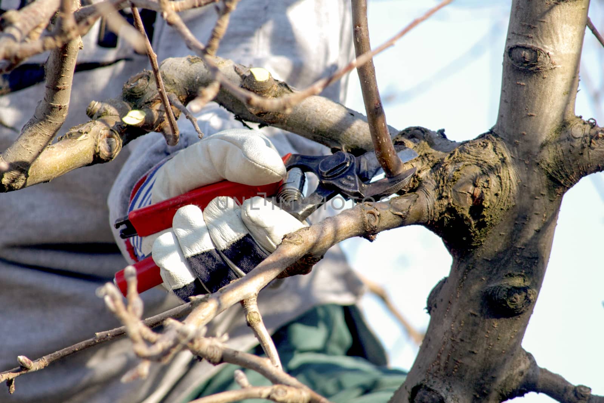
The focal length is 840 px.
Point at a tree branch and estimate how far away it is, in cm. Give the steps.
Pixel: (306, 251)
Edges: (137, 353), (427, 188)
Size in the image = sqrt((427 - 137)^2 + (353 - 188)^2) = 334 px
True size: about 19.8 cm
Distance = focal length * true size / size in the image = 840 * 19.8 / 334 = 49.8 cm
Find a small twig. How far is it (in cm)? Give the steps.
Pixel: (157, 82)
Edges: (136, 7), (176, 144)
Size in the image = sqrt((176 - 136)^2 + (144 - 7)^2) = 143 px
True size: about 8.9 cm
Distance = focal length * true size / size in the image = 840 * 8.9 / 143 = 52.3 cm
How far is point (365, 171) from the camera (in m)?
0.576
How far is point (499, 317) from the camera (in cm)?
56.9
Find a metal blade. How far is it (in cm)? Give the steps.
Pixel: (374, 165)
Edges: (359, 170), (413, 150)
Size in the image = sqrt((413 - 359)^2 + (170 - 150)^2) = 58 px
True size: about 4.0 cm
Distance = focal length * true size / size in the image = 840 * 4.0 / 58 = 57.9 cm
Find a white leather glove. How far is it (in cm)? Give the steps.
Pixel: (223, 218)
Edges: (184, 300), (250, 130)
Size in the image = sqrt((250 - 184)^2 + (300 - 130)^2) = 182 px
True size: about 11.8 cm
Distance = focal length * true size / size in the image = 840 * 11.8 / 182 = 54.5 cm
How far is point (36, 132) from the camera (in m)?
0.511
